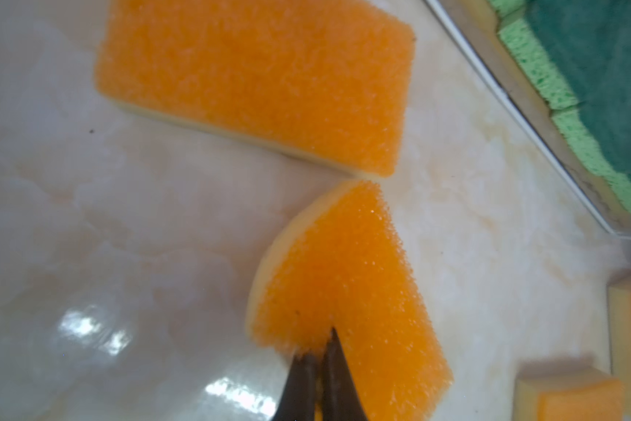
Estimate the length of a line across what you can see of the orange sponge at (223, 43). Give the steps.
Physical size ≈ 11.4 cm
Opposite edges: (110, 12), (406, 95)
Size in pixels = √((406 − 110)² + (95 − 12)²) = 307 px
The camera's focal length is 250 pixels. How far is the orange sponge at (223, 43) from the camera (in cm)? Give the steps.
Depth = focal length × physical size ÷ size in pixels = 250 × 11.4 ÷ 307 = 9.3 cm
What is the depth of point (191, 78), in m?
0.084
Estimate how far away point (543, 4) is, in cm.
13.5
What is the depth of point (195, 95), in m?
0.085
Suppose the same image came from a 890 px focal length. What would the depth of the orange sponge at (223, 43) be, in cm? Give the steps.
Depth = focal length × physical size ÷ size in pixels = 890 × 11.4 ÷ 307 = 33.0 cm
